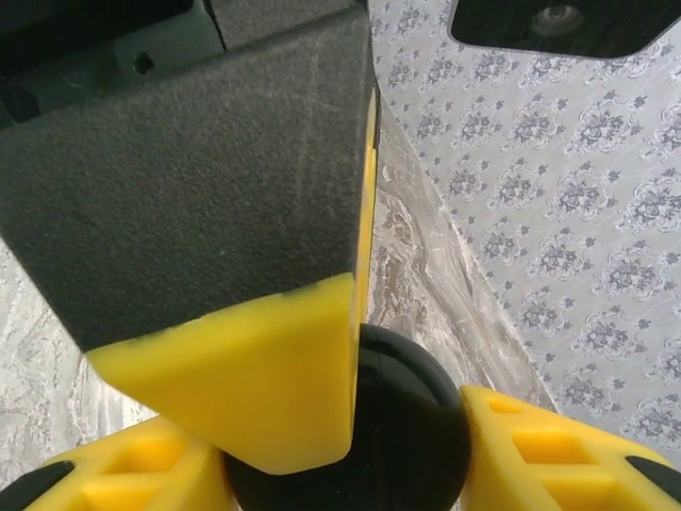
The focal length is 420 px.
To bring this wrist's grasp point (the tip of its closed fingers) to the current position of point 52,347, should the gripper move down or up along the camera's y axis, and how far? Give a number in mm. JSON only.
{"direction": "down", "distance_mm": 26}

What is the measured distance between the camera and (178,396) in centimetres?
6.0

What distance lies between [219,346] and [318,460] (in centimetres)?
3.1

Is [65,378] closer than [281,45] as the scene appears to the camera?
No

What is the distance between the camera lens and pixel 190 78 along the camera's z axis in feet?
0.160

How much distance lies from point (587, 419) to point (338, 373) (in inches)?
25.23

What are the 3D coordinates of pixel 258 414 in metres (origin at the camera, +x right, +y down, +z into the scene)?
(-0.013, 0.024, 0.063)

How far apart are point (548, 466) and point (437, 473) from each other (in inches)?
0.89

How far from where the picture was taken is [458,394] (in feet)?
0.265

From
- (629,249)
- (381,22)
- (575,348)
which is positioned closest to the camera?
(629,249)

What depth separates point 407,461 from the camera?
7.5cm

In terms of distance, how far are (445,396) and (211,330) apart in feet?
0.150

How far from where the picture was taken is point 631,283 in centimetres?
50.9

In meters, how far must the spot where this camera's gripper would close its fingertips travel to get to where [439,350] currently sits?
0.420

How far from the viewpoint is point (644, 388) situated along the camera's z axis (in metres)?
0.511

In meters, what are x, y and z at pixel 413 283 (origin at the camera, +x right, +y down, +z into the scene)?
(0.090, 0.035, 0.522)

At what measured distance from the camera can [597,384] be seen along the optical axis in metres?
0.549

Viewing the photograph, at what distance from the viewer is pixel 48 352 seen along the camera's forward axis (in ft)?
0.892

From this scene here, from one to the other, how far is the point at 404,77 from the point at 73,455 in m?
0.755

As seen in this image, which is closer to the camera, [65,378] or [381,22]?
[65,378]

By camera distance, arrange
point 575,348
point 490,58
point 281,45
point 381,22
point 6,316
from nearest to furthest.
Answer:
1. point 281,45
2. point 6,316
3. point 575,348
4. point 490,58
5. point 381,22

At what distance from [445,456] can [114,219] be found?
68 mm

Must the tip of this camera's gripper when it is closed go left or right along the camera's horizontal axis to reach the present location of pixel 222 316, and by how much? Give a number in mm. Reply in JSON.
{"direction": "left", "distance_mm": 17}

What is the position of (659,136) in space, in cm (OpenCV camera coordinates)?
(36.7, -13.8, 47.5)

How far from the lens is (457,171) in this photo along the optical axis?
66.7 cm

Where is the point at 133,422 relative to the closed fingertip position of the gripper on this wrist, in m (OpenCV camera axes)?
(-0.143, 0.078, 0.187)

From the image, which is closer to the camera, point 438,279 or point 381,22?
point 438,279
